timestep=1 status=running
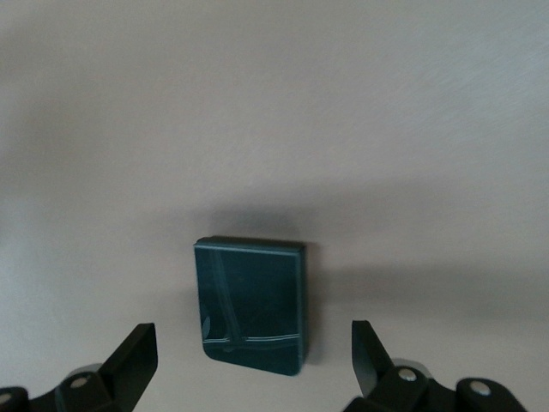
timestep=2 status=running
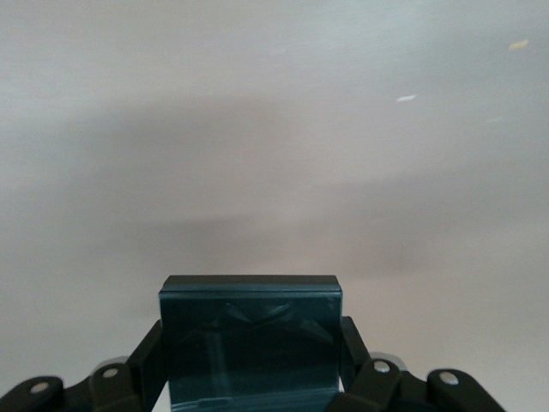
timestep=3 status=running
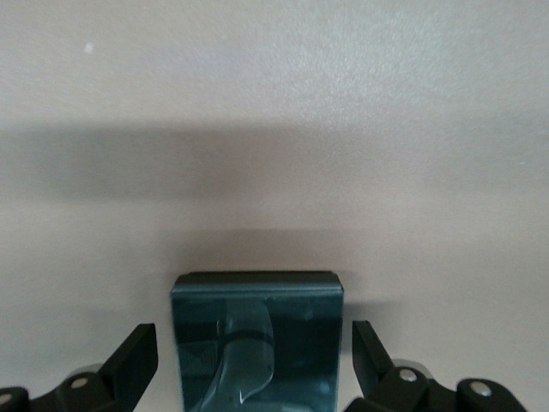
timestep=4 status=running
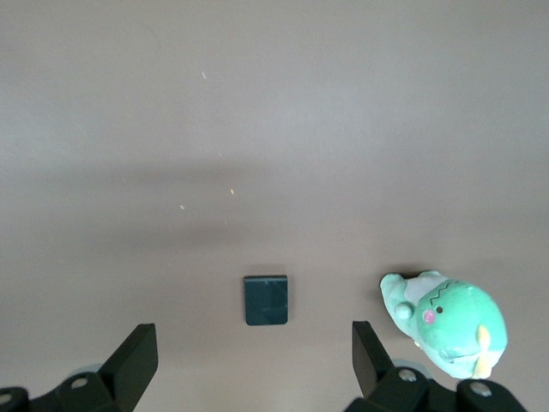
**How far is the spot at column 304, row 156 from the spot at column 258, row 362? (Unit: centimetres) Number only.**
36.5

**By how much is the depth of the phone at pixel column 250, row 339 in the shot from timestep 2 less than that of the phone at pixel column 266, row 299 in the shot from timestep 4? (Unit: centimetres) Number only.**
41.3

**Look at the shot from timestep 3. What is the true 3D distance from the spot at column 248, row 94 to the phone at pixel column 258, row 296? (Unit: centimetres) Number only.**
7.7

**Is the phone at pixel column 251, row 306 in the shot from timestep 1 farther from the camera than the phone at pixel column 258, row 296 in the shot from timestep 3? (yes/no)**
Yes.

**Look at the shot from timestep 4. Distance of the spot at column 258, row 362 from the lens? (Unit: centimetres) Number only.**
58.1

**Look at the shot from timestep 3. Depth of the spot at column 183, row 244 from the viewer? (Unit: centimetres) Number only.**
13.9

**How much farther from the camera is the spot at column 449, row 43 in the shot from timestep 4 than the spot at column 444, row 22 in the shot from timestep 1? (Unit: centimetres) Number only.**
33.3

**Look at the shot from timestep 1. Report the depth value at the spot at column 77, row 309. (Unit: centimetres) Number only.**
29.2

